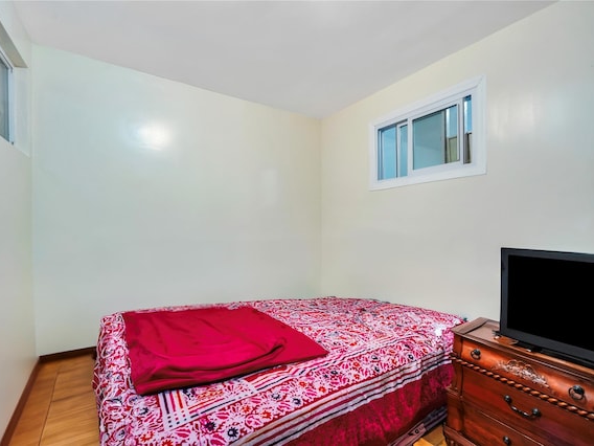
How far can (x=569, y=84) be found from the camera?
1.76m

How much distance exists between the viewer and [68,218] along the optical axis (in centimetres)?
240

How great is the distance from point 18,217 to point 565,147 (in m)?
3.65

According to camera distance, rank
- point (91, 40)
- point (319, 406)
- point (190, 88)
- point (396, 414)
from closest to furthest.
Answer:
point (319, 406) → point (396, 414) → point (91, 40) → point (190, 88)

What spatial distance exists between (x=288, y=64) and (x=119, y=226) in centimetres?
214

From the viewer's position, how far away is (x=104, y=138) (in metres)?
2.54

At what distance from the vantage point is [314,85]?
290 cm

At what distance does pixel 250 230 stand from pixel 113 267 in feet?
4.60

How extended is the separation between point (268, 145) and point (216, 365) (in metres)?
2.69

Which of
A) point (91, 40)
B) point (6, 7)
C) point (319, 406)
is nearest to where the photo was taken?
point (319, 406)

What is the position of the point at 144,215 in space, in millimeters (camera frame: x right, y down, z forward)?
(-1479, -76, 2715)

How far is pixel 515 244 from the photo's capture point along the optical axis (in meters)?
1.98

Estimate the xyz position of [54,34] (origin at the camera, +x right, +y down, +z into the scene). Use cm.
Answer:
(-188, -146, 215)

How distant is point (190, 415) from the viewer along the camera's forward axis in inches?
39.7

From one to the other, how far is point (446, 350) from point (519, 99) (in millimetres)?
1745

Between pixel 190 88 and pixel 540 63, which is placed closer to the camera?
pixel 540 63

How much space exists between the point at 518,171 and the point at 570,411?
143 centimetres

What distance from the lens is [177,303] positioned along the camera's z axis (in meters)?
2.85

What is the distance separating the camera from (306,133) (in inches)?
148

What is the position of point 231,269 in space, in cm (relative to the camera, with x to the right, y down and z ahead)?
(-74, 52, 318)

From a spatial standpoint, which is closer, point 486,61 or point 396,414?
point 396,414

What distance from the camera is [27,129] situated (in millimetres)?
2183

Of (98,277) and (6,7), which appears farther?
(98,277)
